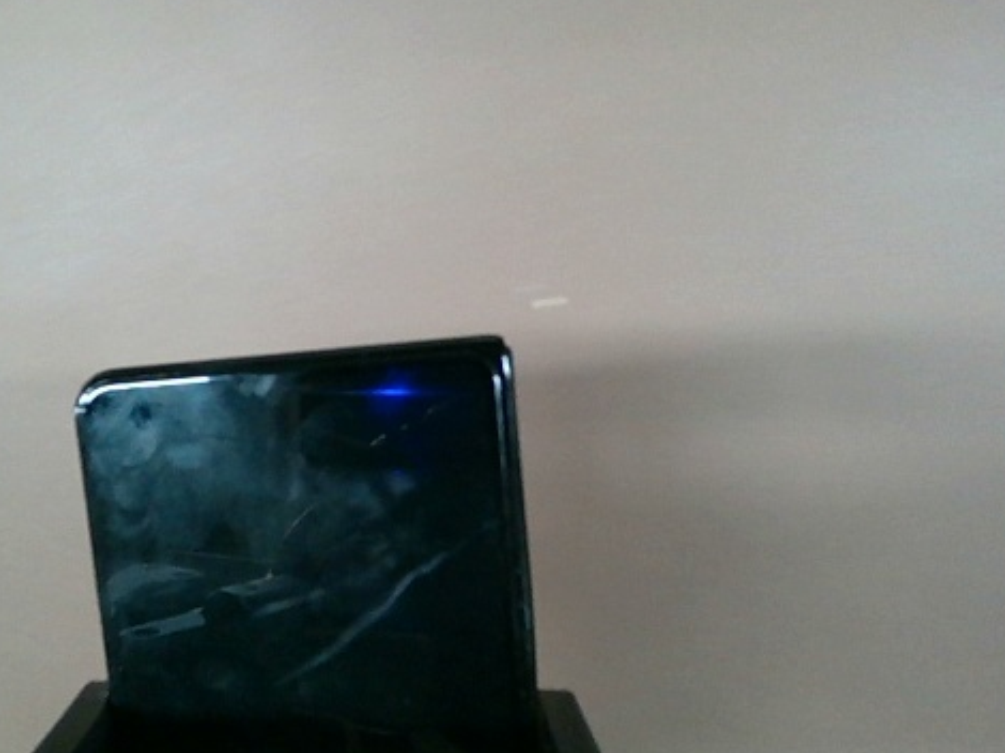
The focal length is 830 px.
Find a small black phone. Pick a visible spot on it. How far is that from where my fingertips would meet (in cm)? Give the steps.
Where the fingertips would meet: pixel (337, 719), depth ≈ 16.4 cm
Small black phone: pixel (308, 516), depth ≈ 13.8 cm
Ahead = object depth - fingertip depth = 13.8 - 16.4 = -2.6 cm
Right of the fingertips ≈ -0.3 cm
Down from the fingertips ≈ -4.3 cm
Distance = sqrt(ahead^2 + right^2 + down^2) = sqrt((-2.6)^2 + (-0.3)^2 + (-4.3)^2) = 5.0 cm
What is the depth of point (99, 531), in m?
0.14
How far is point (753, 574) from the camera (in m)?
0.31
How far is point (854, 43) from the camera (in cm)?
27.5
